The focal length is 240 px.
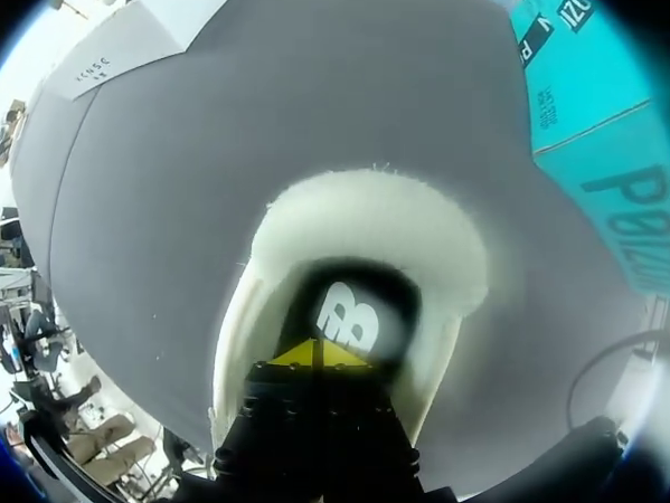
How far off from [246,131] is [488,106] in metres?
0.193

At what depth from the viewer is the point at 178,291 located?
15.1cm

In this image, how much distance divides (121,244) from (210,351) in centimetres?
13.4

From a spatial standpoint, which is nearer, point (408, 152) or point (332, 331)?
point (332, 331)

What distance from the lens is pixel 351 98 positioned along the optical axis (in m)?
0.141

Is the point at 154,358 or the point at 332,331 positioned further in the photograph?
the point at 154,358

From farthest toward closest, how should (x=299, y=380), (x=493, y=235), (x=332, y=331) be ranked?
(x=493, y=235), (x=332, y=331), (x=299, y=380)

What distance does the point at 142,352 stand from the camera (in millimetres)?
156

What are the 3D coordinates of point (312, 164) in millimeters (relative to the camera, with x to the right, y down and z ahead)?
(-14, -55, 144)

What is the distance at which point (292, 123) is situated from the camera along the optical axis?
143 mm

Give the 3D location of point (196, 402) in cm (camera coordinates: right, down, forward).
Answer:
(-12.5, 13.9, 15.5)

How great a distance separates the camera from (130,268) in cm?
15.3

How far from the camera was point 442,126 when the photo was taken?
139 millimetres

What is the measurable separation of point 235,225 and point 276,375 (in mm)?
105

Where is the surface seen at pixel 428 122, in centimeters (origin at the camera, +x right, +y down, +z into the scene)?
(6.7, -9.1, 13.9)

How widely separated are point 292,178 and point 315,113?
0.050 m

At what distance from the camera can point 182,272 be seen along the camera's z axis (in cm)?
15.0

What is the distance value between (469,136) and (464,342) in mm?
150

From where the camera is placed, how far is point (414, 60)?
0.137 m

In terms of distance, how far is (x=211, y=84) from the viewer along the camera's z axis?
14.4cm

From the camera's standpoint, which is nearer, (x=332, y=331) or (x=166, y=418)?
(x=332, y=331)

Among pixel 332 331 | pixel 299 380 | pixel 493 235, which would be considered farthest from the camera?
pixel 493 235

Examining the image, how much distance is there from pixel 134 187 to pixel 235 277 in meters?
0.136
